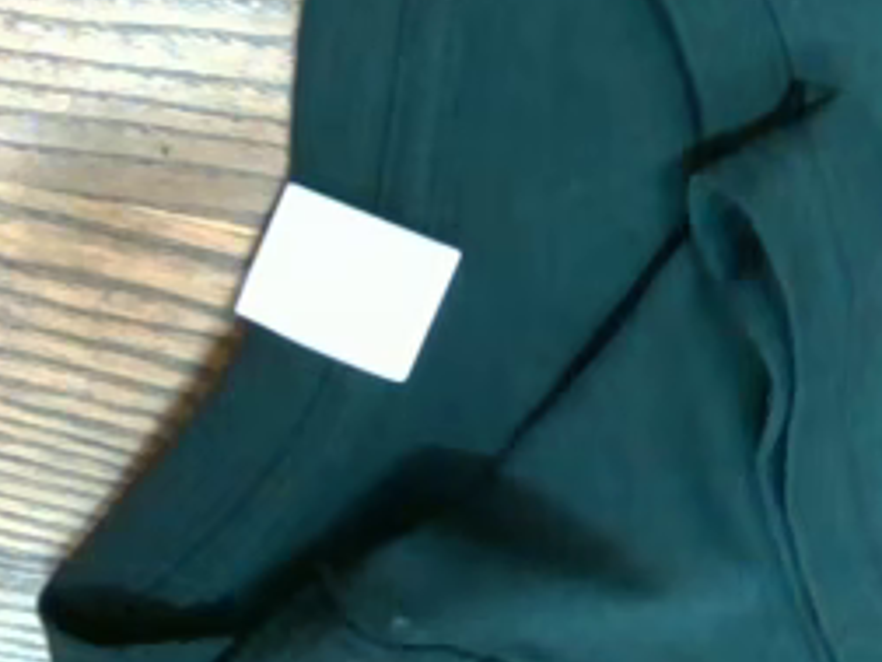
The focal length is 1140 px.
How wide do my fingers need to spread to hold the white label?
35 mm
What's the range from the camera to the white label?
216 mm
